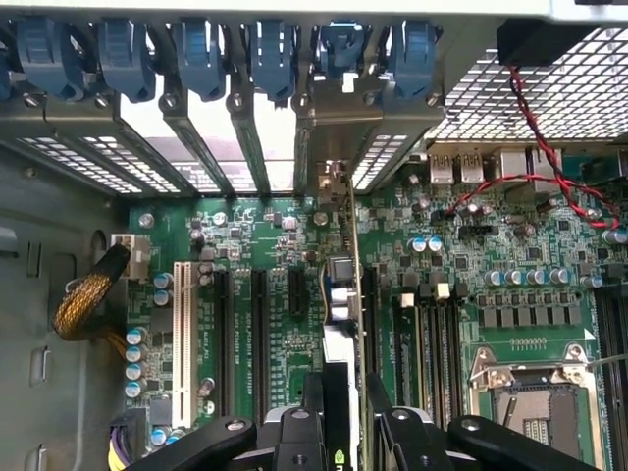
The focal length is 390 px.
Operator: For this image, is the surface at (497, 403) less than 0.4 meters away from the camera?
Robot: yep
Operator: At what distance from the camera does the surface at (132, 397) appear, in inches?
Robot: ~8.2 inches
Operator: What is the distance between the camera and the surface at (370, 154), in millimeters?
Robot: ~157 millimeters
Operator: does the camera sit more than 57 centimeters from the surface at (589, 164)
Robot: nope
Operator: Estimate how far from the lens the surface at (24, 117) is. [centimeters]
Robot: ~11.4 centimeters
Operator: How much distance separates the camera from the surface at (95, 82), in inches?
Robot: ~4.5 inches
